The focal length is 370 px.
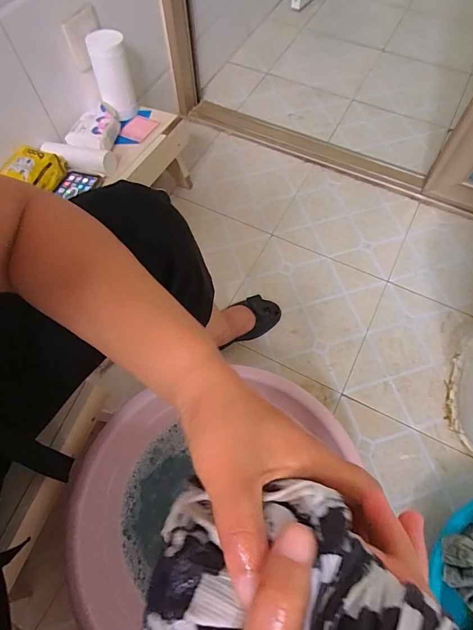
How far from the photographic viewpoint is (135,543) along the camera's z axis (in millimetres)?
579

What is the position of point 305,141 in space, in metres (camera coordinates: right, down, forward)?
(0.194, -0.489, 1.029)

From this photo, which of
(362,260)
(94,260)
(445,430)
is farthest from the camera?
(362,260)

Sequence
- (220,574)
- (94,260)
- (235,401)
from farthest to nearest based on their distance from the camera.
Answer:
(94,260) > (235,401) > (220,574)

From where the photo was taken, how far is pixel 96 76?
0.73 meters

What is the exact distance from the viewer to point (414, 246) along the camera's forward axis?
90.7 centimetres

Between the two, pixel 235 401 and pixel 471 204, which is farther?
pixel 471 204

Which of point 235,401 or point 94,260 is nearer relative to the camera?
point 235,401

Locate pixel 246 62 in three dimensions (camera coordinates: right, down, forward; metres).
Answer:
(0.031, -0.787, 1.137)

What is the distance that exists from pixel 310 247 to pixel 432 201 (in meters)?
0.35

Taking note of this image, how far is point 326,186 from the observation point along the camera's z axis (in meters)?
0.99

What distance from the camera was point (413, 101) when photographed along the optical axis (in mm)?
1086

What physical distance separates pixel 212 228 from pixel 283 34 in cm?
78.4

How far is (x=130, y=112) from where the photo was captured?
798mm

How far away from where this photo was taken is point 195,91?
1.06m

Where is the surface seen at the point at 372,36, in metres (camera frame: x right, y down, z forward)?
(0.438, -0.899, 1.181)

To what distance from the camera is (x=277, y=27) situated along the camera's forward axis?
1.20m

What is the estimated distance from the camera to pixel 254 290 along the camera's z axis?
0.86 m

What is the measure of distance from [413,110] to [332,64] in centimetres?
31.5

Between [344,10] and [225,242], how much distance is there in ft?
3.07

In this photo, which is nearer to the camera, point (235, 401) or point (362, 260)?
point (235, 401)

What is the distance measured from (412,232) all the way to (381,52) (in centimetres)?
66.4

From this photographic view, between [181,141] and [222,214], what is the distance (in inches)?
7.89
